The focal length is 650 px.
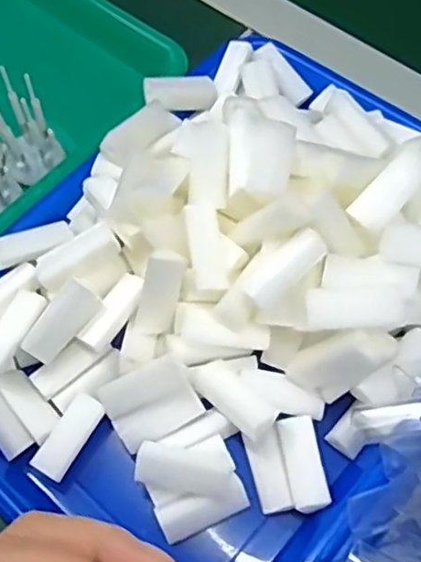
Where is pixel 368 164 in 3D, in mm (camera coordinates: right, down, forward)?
(82, -61, 346)

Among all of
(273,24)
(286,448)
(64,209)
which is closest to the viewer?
(286,448)

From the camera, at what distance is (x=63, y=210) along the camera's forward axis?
0.392m

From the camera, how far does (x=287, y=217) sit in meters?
0.327

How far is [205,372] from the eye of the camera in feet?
1.119

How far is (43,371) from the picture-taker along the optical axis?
34.8cm

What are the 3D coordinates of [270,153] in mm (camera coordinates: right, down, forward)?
(31, -66, 342)

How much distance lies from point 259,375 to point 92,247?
11.2 cm

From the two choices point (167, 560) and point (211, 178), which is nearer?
point (167, 560)

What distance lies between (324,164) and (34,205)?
0.567ft

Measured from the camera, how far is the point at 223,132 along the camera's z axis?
35.9 cm

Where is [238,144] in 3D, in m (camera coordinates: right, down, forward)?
(0.015, -0.073, 0.351)

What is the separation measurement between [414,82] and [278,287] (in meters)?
0.440

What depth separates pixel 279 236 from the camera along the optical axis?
334mm

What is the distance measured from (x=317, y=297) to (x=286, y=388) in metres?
0.058

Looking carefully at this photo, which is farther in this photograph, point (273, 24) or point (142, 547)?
point (273, 24)

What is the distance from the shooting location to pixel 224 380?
0.344 metres

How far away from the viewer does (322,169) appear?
1.125 ft

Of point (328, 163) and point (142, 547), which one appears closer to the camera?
point (142, 547)

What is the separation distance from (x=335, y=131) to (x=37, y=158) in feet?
0.620

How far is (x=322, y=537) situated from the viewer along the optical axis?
0.301 meters

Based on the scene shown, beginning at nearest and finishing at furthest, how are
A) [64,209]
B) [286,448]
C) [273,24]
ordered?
1. [286,448]
2. [64,209]
3. [273,24]

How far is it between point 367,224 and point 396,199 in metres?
0.020
